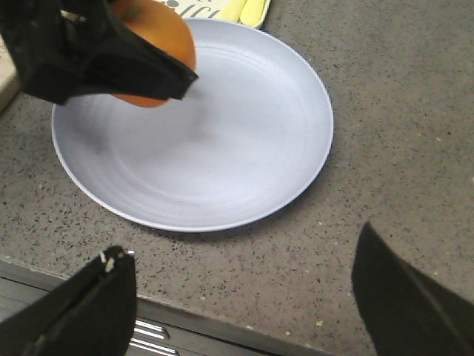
Find the gripper-frame vertical offset from the pointing axis to the pale yellow utensil at 231,12. Give it in cm. Answer in a sentence. In the end effector frame, the vertical misalignment between the approach axis and the pale yellow utensil at 231,12 is 9.1cm up.
You're trying to reach the plate at 211,161. Move left or right? Answer in a sentence. To reach the plate at 211,161, the hand has to go left.
Which direction along the image's vertical axis must the gripper shift to point at the orange at 150,18? Answer in a sentence. In this camera frame, the fingers aim at the orange at 150,18 once they move up.
To grab the orange at 150,18, do I steer left or right? Answer in a sentence. With respect to the fingers, the orange at 150,18 is located on the left.
Forward gap along the gripper's axis between gripper tips and the plate at 211,161? Give it in cm. Answer in a sentence. In the pointing direction, the distance still to close between the jaws and the plate at 211,161 is 19.0cm.
I'd like the distance from the camera to the orange at 150,18. Give it in cm. Answer in a sentence. The z-distance from the camera to the orange at 150,18 is 22.9cm.
